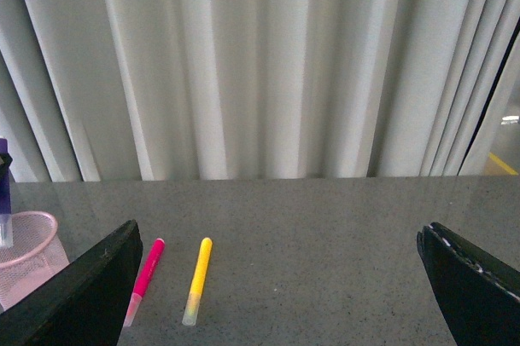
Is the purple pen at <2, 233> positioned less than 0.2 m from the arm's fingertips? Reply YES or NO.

NO

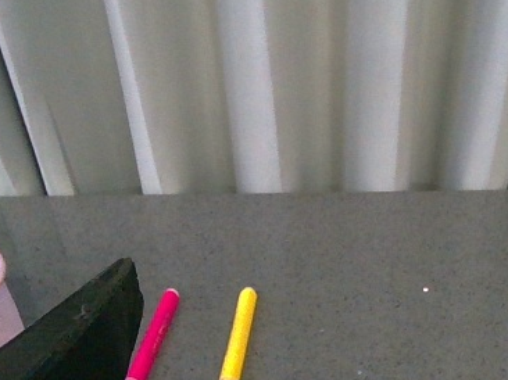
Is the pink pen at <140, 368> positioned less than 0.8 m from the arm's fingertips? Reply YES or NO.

YES

